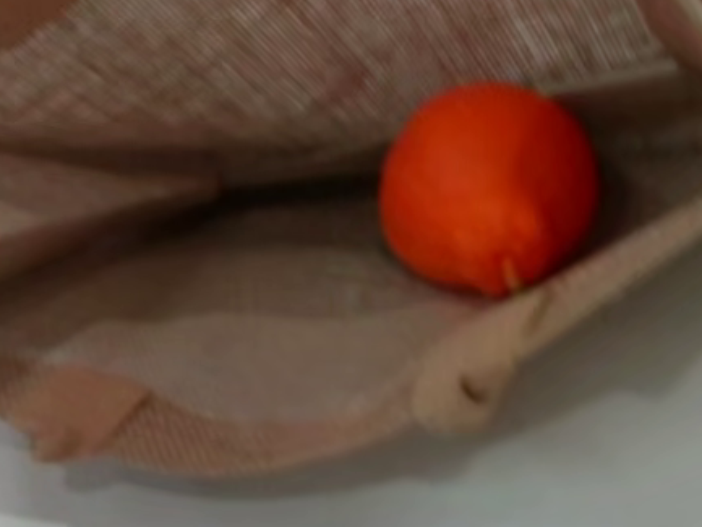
Question: How wide does the orange measure?
Answer: Approx. 8 cm.

